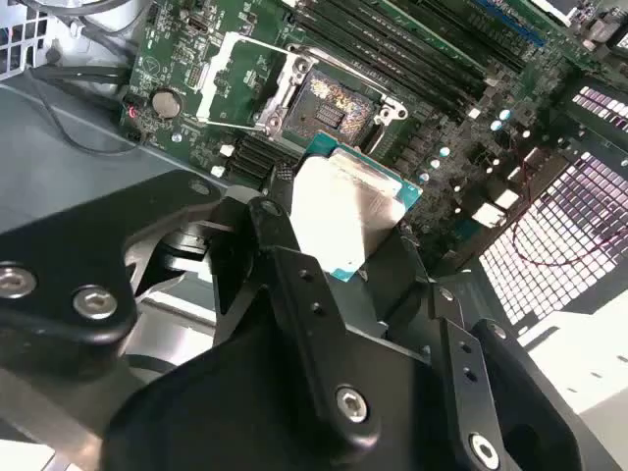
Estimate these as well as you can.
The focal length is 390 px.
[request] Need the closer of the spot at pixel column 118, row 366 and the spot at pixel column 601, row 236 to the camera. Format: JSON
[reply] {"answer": "spot at pixel column 118, row 366"}
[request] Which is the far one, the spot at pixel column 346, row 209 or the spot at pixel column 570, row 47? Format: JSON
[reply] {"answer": "spot at pixel column 570, row 47"}
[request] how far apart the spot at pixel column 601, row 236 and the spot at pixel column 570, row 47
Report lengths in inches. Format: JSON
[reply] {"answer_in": 4.5}
